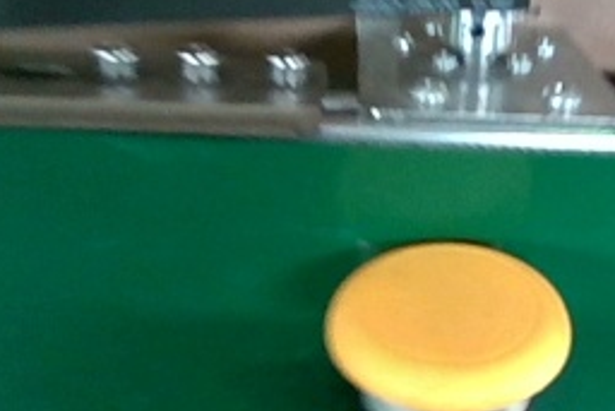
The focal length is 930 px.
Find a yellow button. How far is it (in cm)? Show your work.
Pixel: (440, 328)
Endpoints: (327, 330), (570, 330)
Size in pixels = 570 - 327 = 243 px
Real size ≈ 4.1 cm
Distance from the camera = focal length * real size / size in pixels = 930 * 4.1 / 243 = 15.7 cm
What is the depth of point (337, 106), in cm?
16.2
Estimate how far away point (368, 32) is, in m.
0.178
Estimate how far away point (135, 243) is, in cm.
16.3
